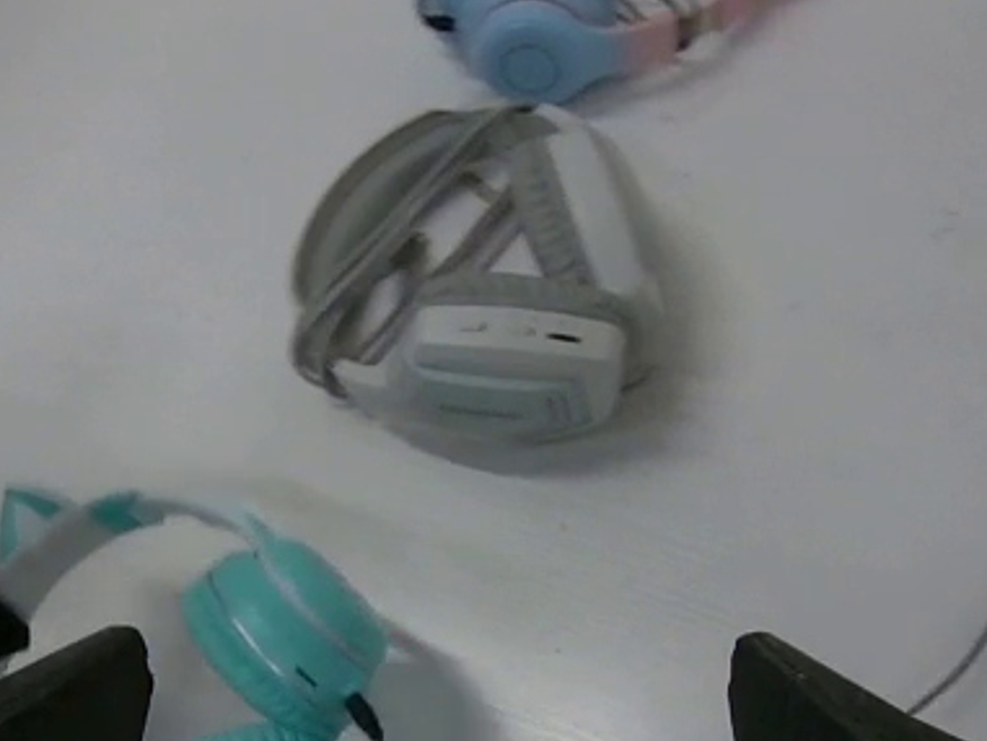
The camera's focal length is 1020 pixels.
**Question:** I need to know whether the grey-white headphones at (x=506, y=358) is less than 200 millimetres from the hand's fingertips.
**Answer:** No

